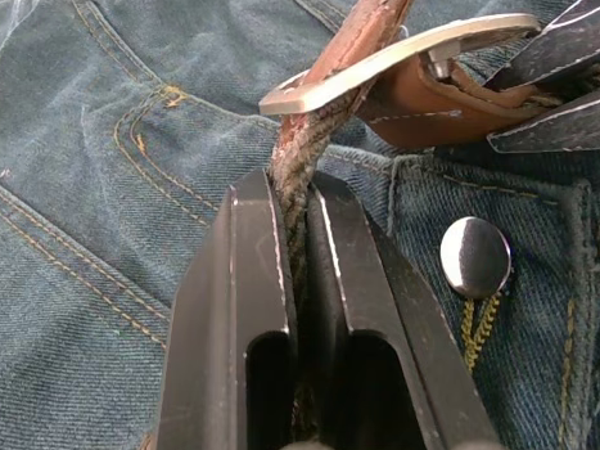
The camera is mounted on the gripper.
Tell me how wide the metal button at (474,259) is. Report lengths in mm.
14 mm
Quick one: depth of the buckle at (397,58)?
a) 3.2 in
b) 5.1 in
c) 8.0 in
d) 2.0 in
a)
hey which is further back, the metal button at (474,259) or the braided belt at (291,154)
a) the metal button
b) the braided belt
a)
